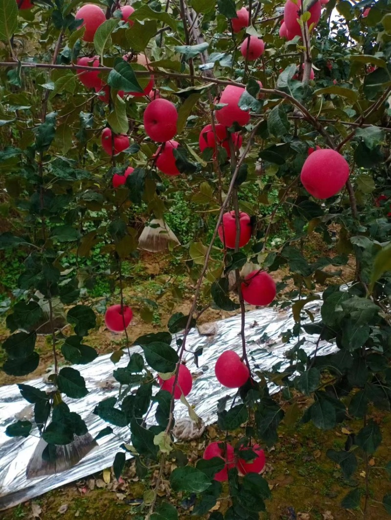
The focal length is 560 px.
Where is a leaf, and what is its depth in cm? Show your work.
Pixel: (189, 480)
Opposite edges: (169, 477), (210, 483)
Span in the image = √((210 - 169)² + (483 - 477)²) = 41 px
Real span ≈ 6.3 cm
Distance = focal length · real span / span in the image = 560 · 6.3 / 41 = 86.0 cm
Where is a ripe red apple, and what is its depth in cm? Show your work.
Pixel: (324, 173)
Opposite edges: (312, 195), (336, 152)
Span in the image = √((336 - 312)² + (195 - 152)²) = 49 px
Real span ≈ 9.8 cm
Distance = focal length · real span / span in the image = 560 · 9.8 / 49 = 112.0 cm
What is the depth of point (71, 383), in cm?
108.1
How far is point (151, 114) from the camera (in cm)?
108.5
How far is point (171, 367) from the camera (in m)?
0.971
